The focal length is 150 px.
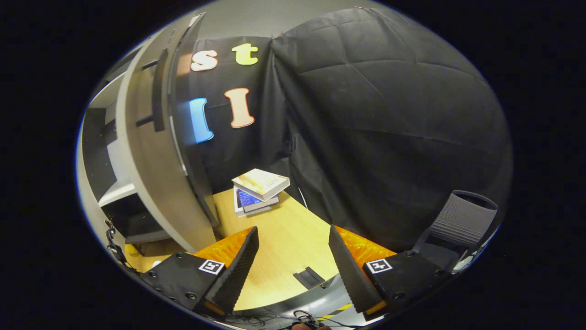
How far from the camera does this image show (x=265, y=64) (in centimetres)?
83.9

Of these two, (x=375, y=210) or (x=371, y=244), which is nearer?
(x=371, y=244)

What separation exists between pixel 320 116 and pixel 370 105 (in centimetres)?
30.9

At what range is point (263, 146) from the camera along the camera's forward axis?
1.014 m

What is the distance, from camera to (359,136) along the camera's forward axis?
22.82 inches

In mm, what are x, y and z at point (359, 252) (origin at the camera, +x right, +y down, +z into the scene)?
(49, 72, 84)

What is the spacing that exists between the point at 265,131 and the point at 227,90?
0.426m

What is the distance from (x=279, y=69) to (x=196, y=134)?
771mm

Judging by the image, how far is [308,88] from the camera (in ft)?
2.251

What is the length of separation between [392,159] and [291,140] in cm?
68.9

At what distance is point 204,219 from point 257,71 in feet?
3.567

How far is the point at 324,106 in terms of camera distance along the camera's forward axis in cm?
66.1

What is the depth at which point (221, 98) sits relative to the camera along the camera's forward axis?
2.356 feet

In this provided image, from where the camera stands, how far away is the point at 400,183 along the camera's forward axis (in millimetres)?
504

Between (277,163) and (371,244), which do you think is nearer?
(371,244)

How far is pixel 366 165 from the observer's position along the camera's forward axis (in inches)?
23.85

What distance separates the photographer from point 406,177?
47.5cm

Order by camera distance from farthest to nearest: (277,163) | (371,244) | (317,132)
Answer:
1. (277,163)
2. (317,132)
3. (371,244)

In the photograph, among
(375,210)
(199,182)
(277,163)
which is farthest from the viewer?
(277,163)

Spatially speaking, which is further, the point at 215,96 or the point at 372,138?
the point at 215,96

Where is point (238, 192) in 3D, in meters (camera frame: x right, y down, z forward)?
(-0.291, 0.147, 0.722)

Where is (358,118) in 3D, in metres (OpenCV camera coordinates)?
(0.279, -0.239, 0.546)

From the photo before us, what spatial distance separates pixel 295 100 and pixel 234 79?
0.448m
